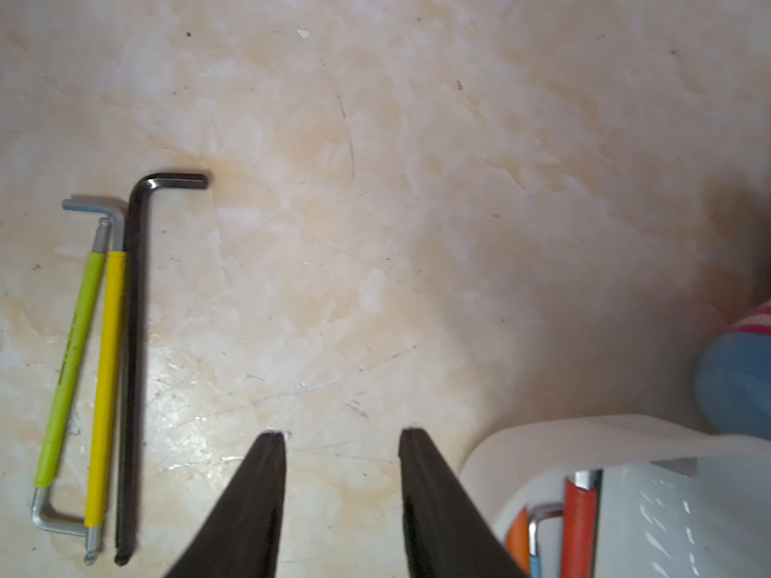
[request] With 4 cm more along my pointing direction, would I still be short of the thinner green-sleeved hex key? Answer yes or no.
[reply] yes
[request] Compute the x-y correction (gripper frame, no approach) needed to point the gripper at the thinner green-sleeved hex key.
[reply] Just 16.4 cm to the left and 12.5 cm down.
